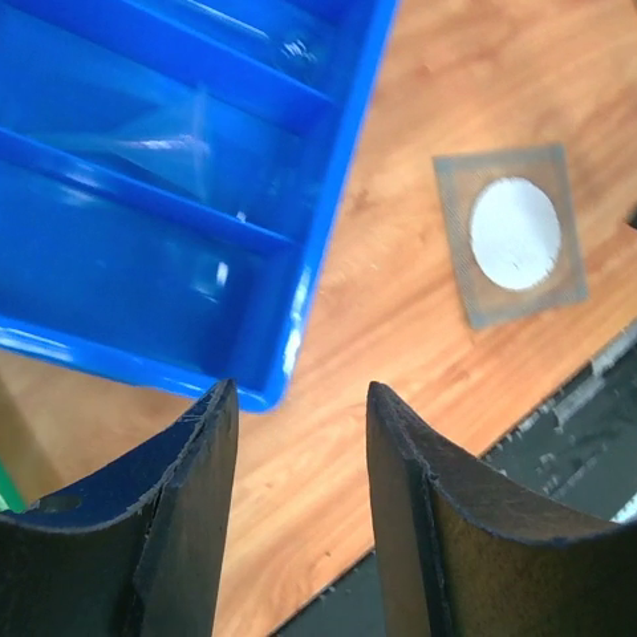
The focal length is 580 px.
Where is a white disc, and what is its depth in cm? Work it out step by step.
Pixel: (516, 228)
Opposite edges: (515, 178), (515, 289)
Size in the image = 289 - 178 = 111 px
Physical size: about 8.5 cm
Distance from the camera = focal length * physical size / size in the image = 580 * 8.5 / 111 = 44.4 cm
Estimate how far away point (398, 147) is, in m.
0.401
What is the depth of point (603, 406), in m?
0.462
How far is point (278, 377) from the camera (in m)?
0.277
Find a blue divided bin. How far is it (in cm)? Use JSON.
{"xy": [78, 218], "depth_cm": 32.2}
